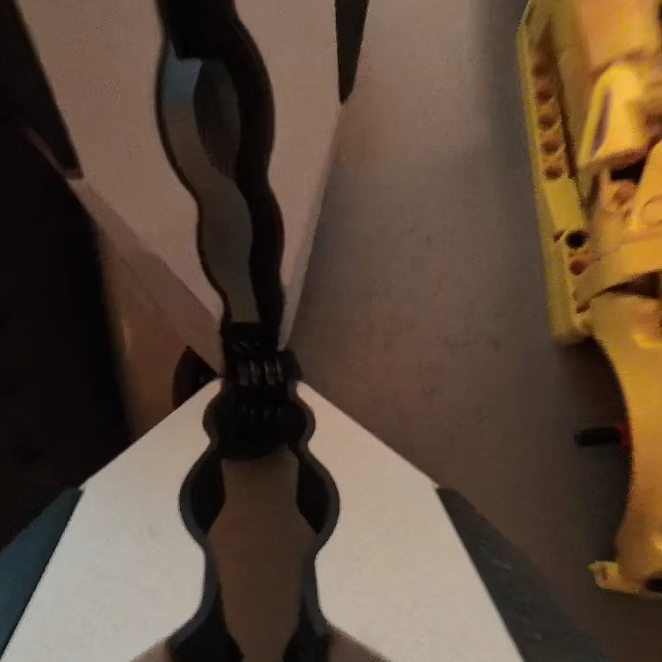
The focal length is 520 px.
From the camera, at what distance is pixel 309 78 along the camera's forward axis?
0.133 meters

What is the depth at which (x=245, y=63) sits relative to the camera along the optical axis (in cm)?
12.9

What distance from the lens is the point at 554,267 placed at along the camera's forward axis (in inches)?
6.82

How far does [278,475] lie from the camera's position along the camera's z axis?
16.8cm

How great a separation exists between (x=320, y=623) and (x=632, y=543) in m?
0.101

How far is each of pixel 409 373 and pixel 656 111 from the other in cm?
8.6

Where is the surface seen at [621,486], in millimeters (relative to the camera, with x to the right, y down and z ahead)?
(88, 50, 166)

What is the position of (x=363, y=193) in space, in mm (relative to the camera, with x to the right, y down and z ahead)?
(8, -42, 190)

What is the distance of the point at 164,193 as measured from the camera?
12.1 centimetres

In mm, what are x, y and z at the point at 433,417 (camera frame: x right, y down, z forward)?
(32, 30, 172)

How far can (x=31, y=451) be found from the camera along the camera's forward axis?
150 millimetres

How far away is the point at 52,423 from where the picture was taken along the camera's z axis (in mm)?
154

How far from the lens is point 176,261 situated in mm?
126

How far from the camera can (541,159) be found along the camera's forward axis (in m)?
0.182
